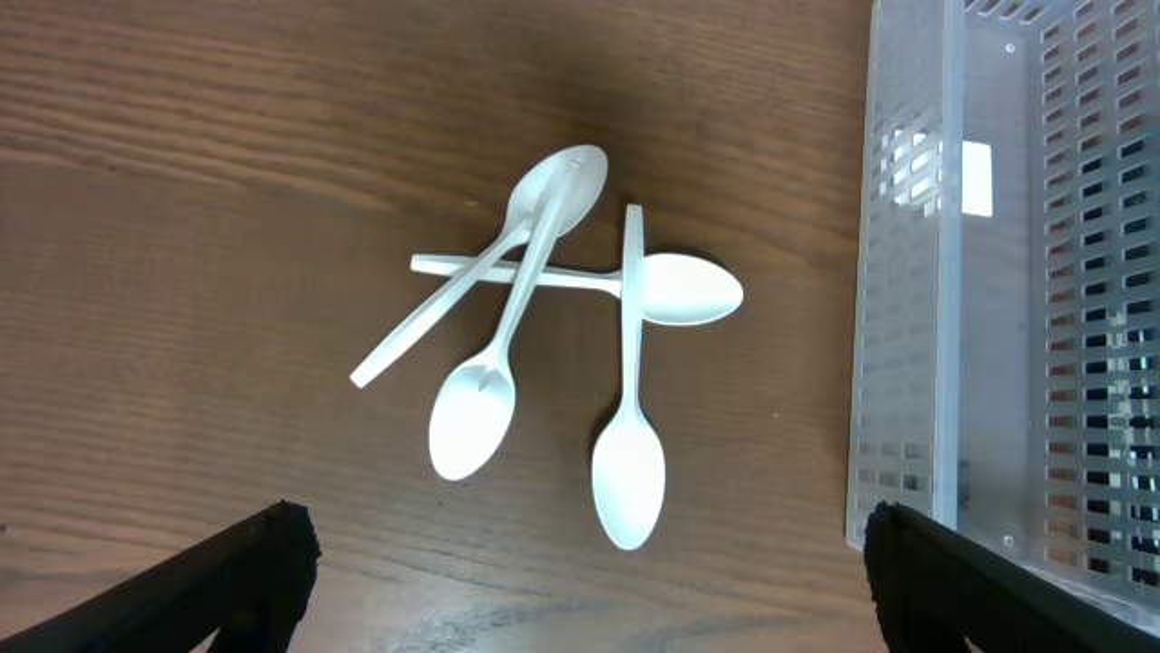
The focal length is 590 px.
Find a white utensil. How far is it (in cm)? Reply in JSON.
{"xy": [537, 184], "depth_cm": 30.2}
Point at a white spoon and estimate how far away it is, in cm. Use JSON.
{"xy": [626, 456], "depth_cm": 28.4}
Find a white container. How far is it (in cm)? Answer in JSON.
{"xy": [1005, 423], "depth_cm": 31.7}
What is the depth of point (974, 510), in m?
0.309
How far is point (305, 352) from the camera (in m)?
0.288
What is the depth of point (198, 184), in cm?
29.6
